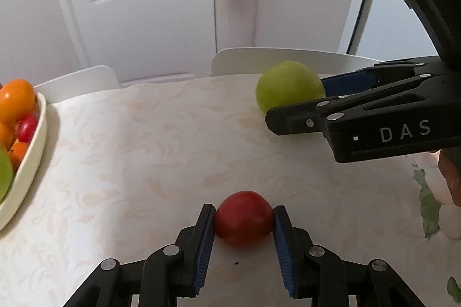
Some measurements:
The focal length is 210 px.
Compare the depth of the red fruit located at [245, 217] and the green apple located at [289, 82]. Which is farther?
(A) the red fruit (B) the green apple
(B) the green apple
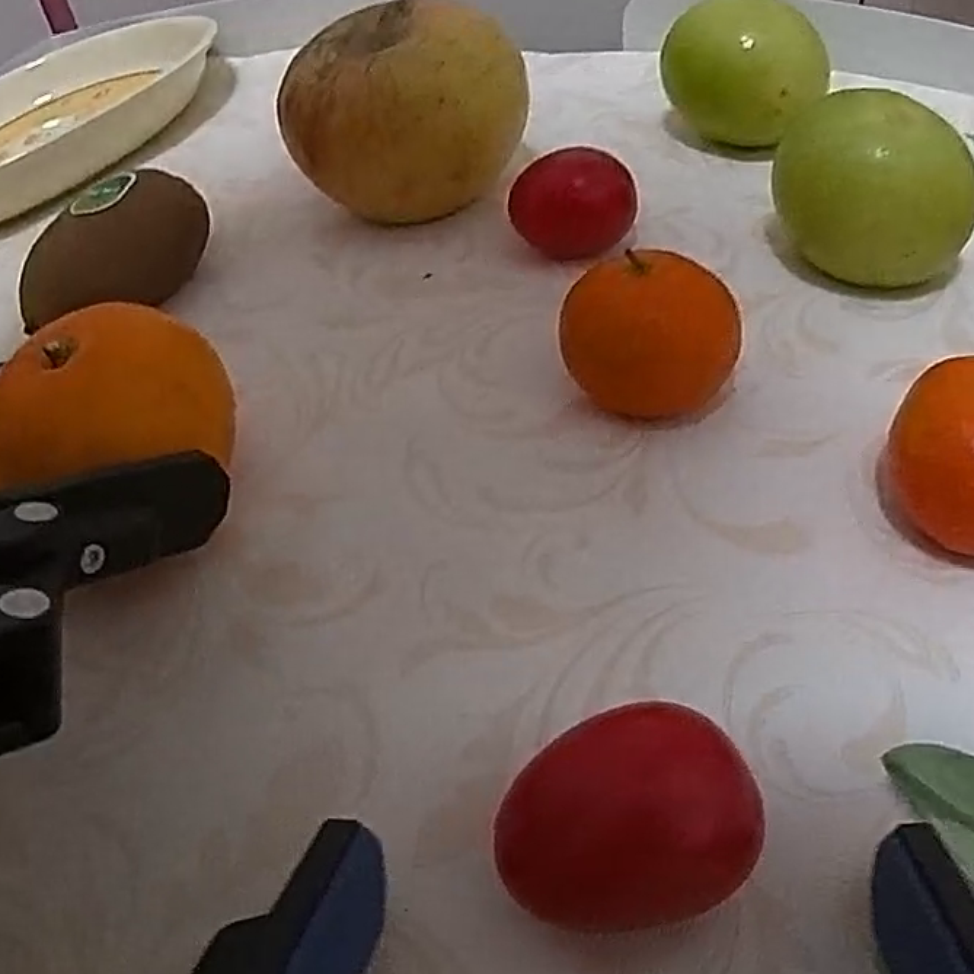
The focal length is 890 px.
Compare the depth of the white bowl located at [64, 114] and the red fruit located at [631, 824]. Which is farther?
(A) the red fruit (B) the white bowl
(B) the white bowl
